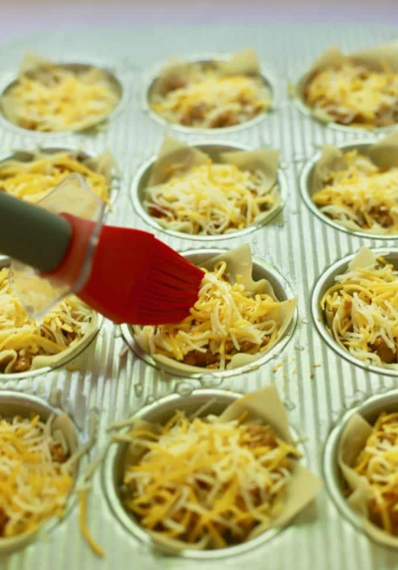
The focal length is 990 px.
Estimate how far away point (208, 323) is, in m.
0.386
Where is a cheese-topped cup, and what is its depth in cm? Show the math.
Pixel: (224, 320)
Endpoints: (150, 362), (286, 282)
Apparent size = √((286 − 150)² + (362 − 282)²) = 158 px
Actual size ≈ 6.2 cm
Distance = focal length × actual size ÷ apparent size = 990 × 6.2 ÷ 158 = 38.8 cm
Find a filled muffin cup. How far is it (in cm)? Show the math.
Pixel: (203, 408)
Endpoints: (103, 487), (302, 445)
Apparent size = √((302 − 103)² + (487 − 445)²) = 203 px
Actual size ≈ 7.3 cm
Distance = focal length × actual size ÷ apparent size = 990 × 7.3 ÷ 203 = 35.6 cm
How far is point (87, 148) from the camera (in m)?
0.485
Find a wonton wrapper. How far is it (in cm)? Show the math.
Pixel: (280, 423)
Endpoints: (164, 546), (288, 430)
Apparent size = √((288 − 164)² + (546 − 430)²) = 170 px
Actual size ≈ 6.2 cm
Distance = focal length × actual size ÷ apparent size = 990 × 6.2 ÷ 170 = 36.1 cm
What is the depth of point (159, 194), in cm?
46.1
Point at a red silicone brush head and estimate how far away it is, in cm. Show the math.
Pixel: (133, 275)
Endpoints: (69, 249), (194, 302)
Apparent size = √((194 − 69)² + (302 − 249)²) = 136 px
Actual size ≈ 5.0 cm
Distance = focal length × actual size ÷ apparent size = 990 × 5.0 ÷ 136 = 36.4 cm
